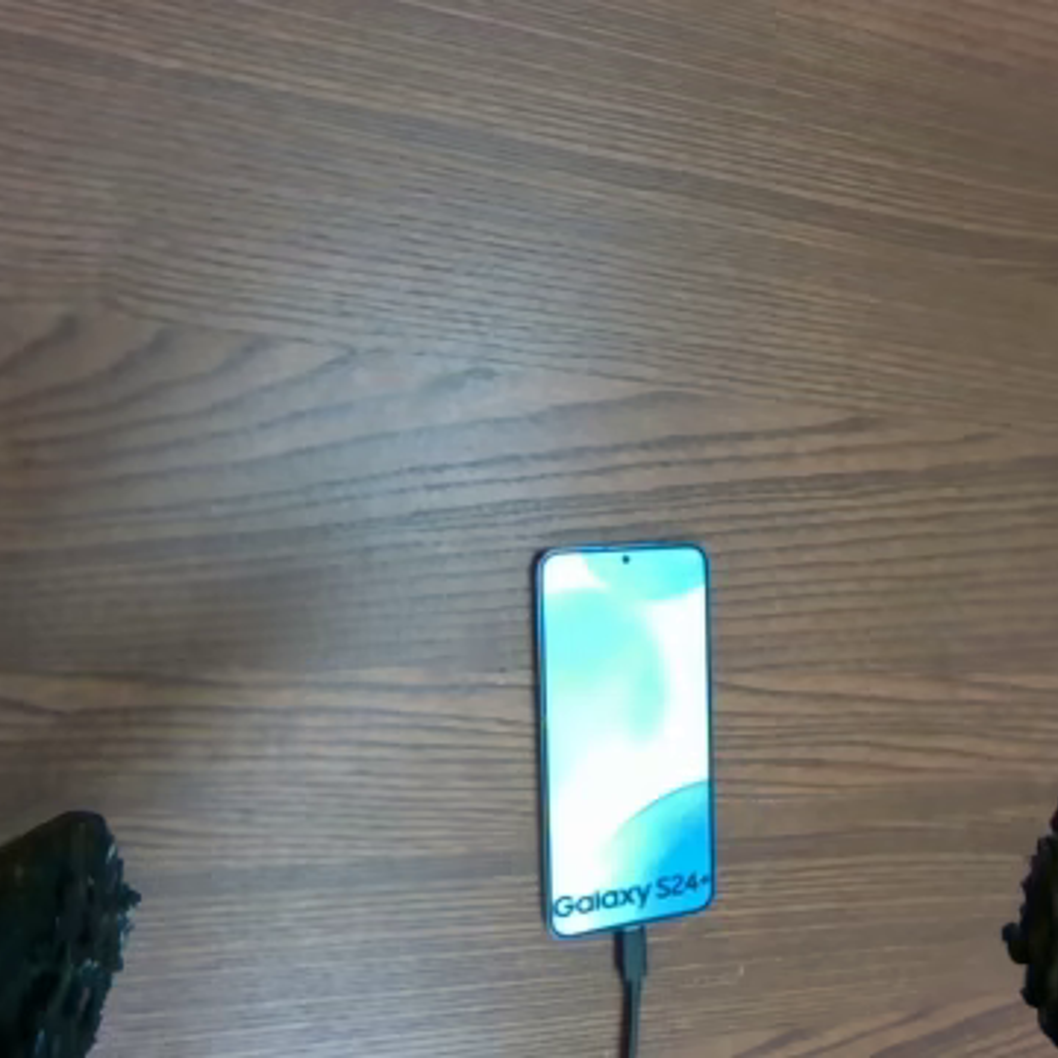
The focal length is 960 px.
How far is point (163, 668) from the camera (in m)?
0.34
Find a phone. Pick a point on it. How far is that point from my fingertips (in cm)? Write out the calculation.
Where the fingertips would meet: pixel (579, 868), depth: about 9.5 cm
Phone: pixel (624, 615), depth: about 39.1 cm
Forward = object depth - fingertip depth = 39.1 - 9.5 = 29.6 cm
Right of the fingertips: about 1.5 cm
Down from the fingertips: about 0.1 cm
Total distance = sqrt(forward^2 + right^2 + down^2) = sqrt(29.6^2 + 1.5^2 + 0.1^2) = 29.6 cm
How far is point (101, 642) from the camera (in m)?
0.33
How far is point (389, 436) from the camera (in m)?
0.36
